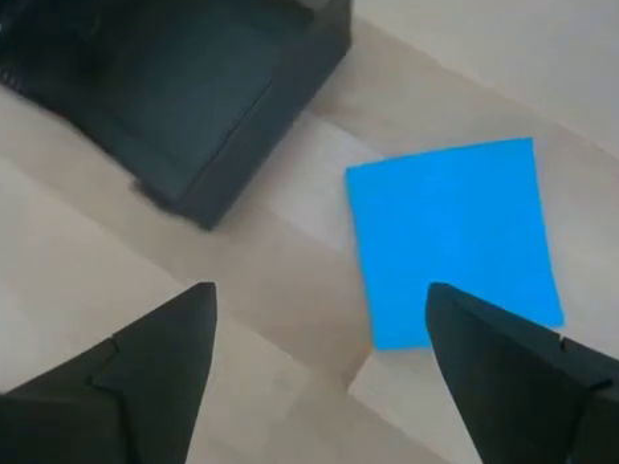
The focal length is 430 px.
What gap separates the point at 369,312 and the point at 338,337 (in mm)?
17

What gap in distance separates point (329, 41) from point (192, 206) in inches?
3.19

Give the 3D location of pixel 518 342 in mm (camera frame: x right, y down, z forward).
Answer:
(35, 18, 73)

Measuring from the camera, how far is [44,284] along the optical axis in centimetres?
19.4

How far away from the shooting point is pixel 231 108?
0.191 meters

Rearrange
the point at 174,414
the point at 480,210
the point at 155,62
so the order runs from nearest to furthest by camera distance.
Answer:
the point at 174,414 < the point at 480,210 < the point at 155,62

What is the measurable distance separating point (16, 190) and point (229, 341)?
127 millimetres

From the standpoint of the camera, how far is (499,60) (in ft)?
0.607

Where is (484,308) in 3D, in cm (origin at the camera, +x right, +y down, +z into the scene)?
(3.5, 1.5, 8.7)

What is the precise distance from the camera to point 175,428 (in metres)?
0.075

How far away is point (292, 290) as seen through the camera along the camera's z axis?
18.4cm

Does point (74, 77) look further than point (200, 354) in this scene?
Yes

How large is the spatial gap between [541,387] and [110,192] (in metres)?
0.186

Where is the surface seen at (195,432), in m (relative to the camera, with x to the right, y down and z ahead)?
(-0.049, 0.087, 0.183)

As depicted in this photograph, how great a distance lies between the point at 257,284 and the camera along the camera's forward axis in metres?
0.186

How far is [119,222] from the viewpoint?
194mm

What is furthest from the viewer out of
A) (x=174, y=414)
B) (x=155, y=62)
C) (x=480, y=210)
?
(x=155, y=62)

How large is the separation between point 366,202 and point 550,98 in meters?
0.089

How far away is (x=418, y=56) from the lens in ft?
0.618

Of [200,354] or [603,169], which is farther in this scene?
[603,169]

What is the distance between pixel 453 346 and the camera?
9.3 centimetres

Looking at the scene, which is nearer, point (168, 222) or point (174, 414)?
point (174, 414)

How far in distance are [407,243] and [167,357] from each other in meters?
0.124
